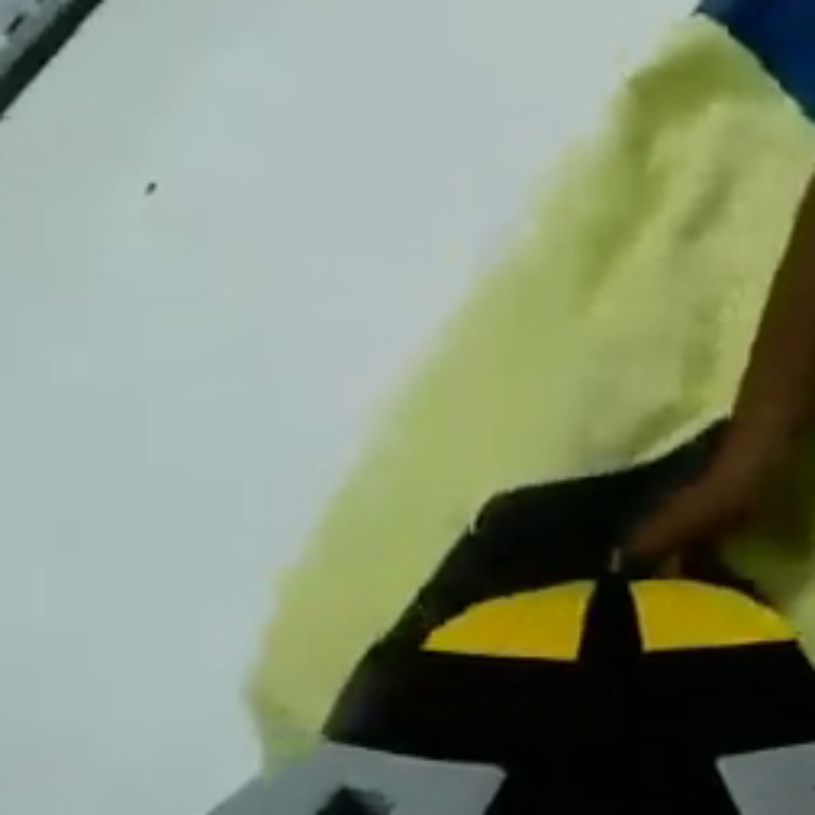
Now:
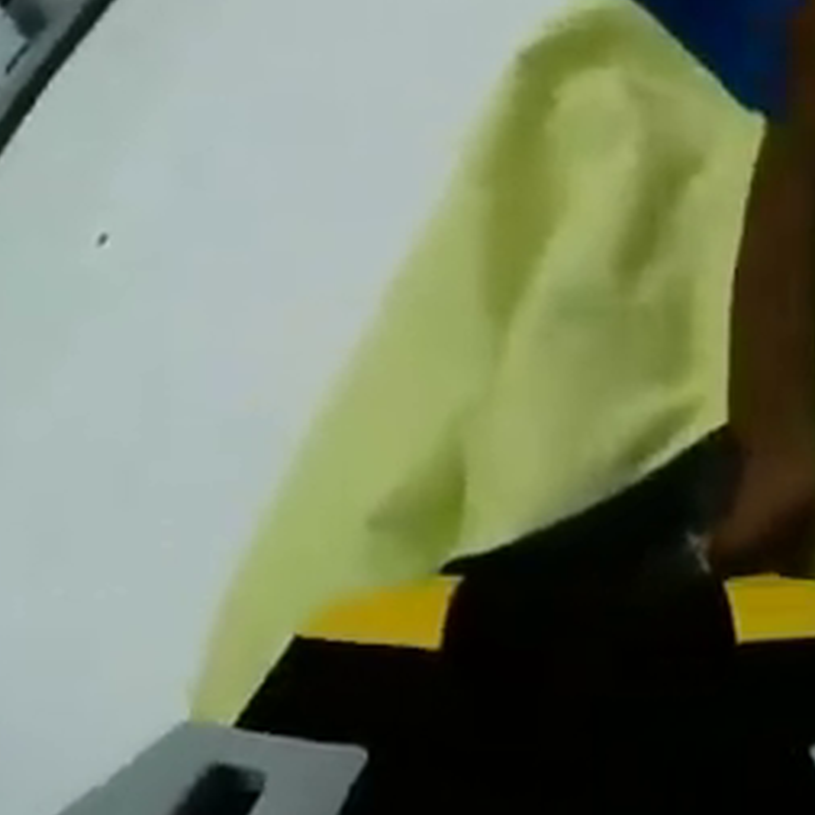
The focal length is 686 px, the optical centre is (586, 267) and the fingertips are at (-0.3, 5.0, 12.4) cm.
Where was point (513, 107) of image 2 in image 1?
[621, 132]
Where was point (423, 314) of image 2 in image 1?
[518, 325]
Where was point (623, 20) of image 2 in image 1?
[732, 60]
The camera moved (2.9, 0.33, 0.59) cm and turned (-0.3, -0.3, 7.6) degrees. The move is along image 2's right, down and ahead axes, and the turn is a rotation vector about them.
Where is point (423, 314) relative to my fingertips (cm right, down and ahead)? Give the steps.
Same point in image 1: (518, 325)
Lens distortion: small
Without the rotation = (518, 325) rotated by (0.3, 0.3, -7.6) degrees = (530, 330)
Disparity in x = 530 - 423 = 107 px
Pixels from centre = 530 - 586 = -56 px
Depth = (focal length * move right - pixels from centre * move ahead) / disparity = (686 * 2.9 - (-56) * 0.59) / 107 = (1989.4 - (-33.04)) / 107 = 2022.44 / 107 = 18.9 cm
Right of the camera = (x - centre x) * depth / focal length = (423 - 586) * 18.9 / 686 = -4.5 cm
Down from the camera = (y - centre y) * depth / focal length = (314 - 267) * 18.9 / 686 = 1.3 cm
From the fingertips = (right, down, depth) - fingertips = (-4.5, 1.3, 18.9) - (-0.3, 5.0, 12.4) = (-4.2, -3.7, 6.5) cm
Between the fingers? no
